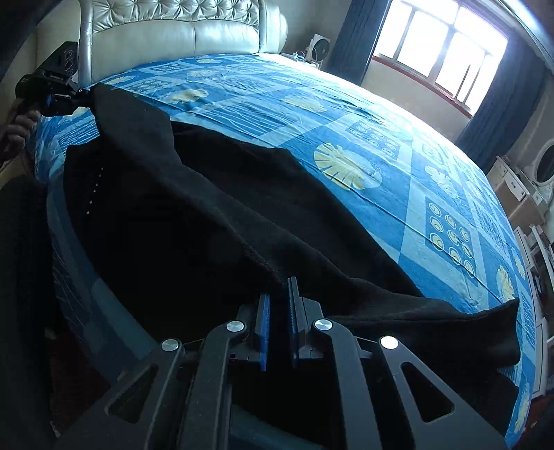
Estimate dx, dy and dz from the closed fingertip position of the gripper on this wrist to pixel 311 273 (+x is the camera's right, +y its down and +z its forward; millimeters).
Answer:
(22, -5, 26)

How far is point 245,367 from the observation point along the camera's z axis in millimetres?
58

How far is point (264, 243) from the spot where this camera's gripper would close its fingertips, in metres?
0.04

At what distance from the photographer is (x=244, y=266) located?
0.391 feet

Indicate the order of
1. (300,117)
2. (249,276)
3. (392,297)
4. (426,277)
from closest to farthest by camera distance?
1. (249,276)
2. (392,297)
3. (426,277)
4. (300,117)

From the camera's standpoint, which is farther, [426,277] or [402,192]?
[402,192]

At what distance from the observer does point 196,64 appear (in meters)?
0.70

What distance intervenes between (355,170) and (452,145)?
1.20 metres

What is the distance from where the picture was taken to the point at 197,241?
126mm

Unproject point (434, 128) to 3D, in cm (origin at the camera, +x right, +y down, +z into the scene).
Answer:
(212.2, -141.8, 210.7)

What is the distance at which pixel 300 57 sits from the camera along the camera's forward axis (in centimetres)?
150.6

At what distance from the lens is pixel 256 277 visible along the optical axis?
118mm

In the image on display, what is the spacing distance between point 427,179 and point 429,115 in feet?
9.04

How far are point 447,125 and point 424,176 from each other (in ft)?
9.16

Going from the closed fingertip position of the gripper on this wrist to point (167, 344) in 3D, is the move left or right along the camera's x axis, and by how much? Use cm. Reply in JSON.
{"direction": "left", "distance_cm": 4.0}

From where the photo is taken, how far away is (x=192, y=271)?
0.13m

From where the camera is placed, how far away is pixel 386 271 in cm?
18.4

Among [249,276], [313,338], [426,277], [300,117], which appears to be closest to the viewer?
[313,338]

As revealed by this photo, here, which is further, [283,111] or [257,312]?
[283,111]

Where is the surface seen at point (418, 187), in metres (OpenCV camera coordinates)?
(0.281, -0.088, 0.361)

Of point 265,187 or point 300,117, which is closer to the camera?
point 265,187

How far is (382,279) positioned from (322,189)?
4.58 inches

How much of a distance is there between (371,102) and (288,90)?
49.5 centimetres

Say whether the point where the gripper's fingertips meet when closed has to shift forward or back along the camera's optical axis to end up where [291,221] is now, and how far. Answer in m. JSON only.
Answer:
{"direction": "forward", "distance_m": 0.076}

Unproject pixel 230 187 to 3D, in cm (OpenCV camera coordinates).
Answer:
(-5.3, -4.6, 21.6)

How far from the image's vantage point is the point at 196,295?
5.25 inches

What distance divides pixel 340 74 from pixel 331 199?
3.00 metres
